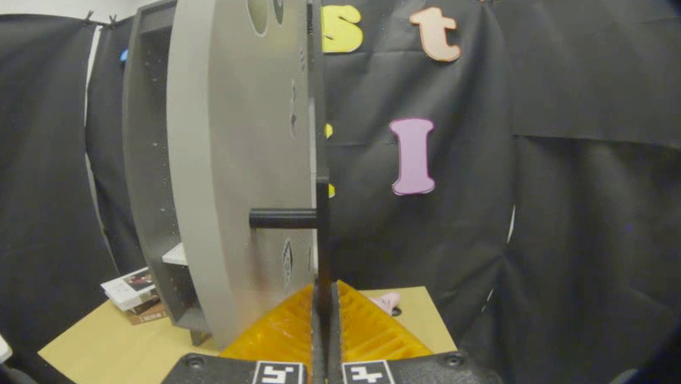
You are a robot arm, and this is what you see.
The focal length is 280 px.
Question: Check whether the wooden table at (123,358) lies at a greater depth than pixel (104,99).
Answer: No.

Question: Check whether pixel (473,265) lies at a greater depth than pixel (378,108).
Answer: Yes.

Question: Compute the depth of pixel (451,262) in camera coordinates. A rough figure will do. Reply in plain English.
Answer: From the viewpoint of this photo, pixel (451,262) is 43 inches away.

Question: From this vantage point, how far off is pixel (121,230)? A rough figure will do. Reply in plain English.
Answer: Pixel (121,230) has a depth from the camera of 37 inches.

